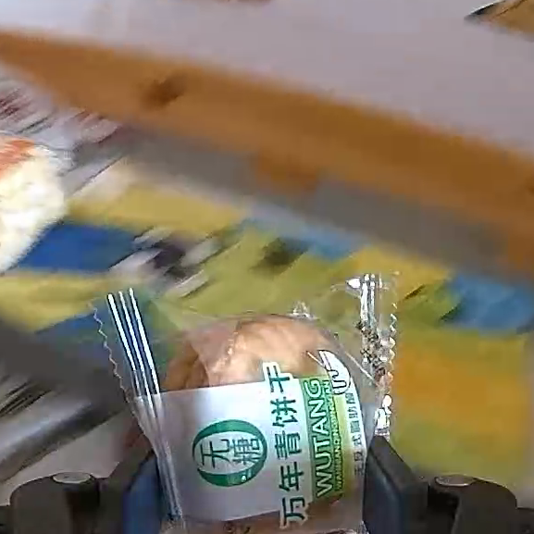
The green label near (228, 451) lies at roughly 123mm from the camera.
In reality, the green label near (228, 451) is 13mm wide.
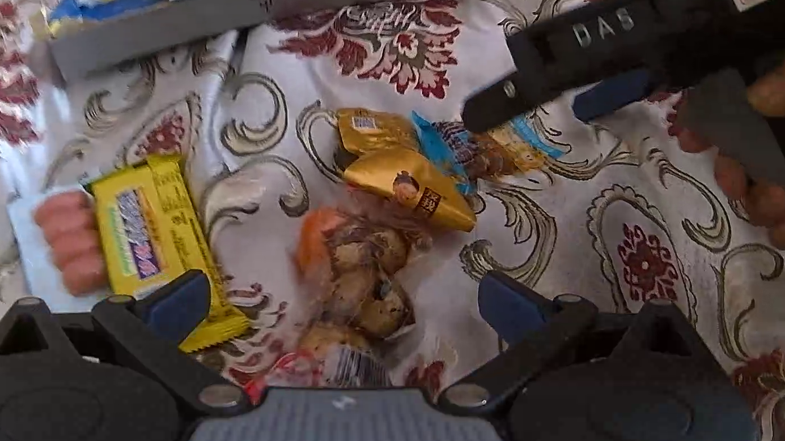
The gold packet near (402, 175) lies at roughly 191mm from the camera.
